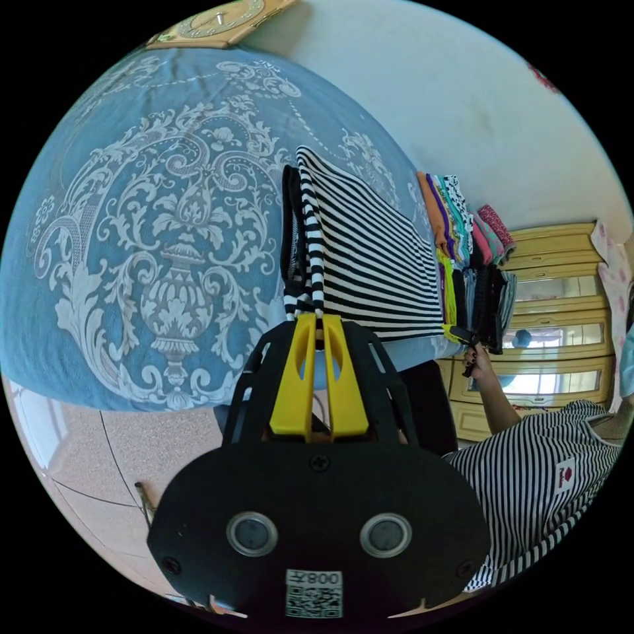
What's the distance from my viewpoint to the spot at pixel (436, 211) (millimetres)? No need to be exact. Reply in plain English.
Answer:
Its depth is about 1076 millimetres.
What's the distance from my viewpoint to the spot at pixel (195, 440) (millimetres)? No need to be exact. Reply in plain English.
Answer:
Its depth is about 890 millimetres.
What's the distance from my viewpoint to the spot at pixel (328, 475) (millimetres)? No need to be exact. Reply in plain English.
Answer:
Its depth is about 44 millimetres.
